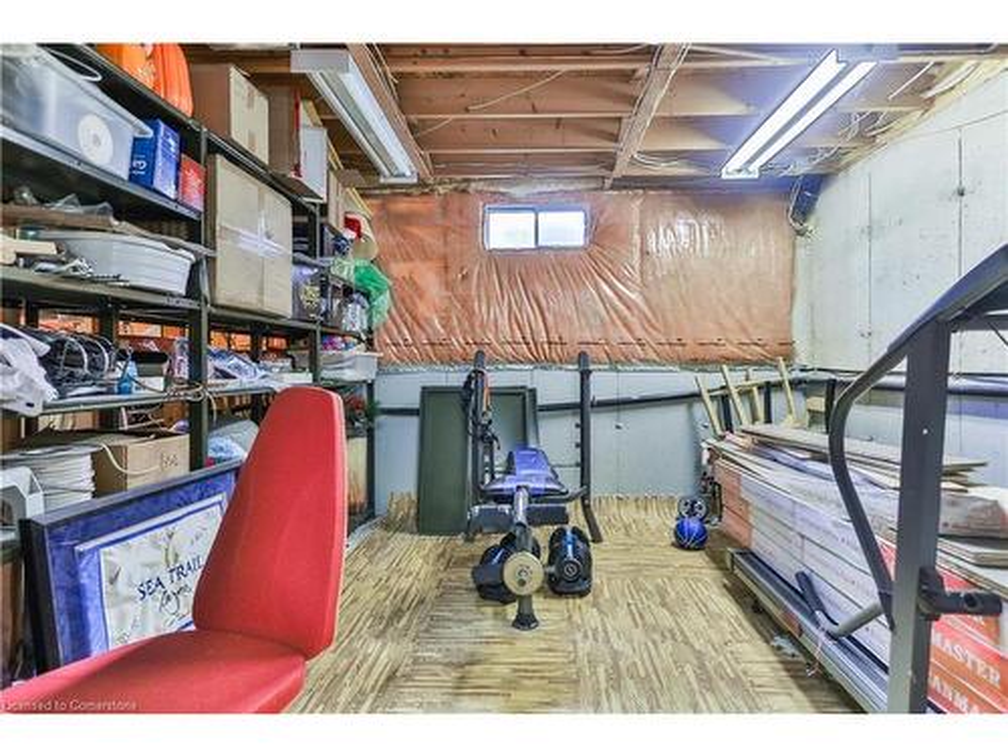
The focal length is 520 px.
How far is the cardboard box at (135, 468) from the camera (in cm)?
186.6
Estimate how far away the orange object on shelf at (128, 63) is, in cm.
182.9
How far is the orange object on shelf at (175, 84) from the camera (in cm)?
201.8
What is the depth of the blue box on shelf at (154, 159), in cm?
184.6
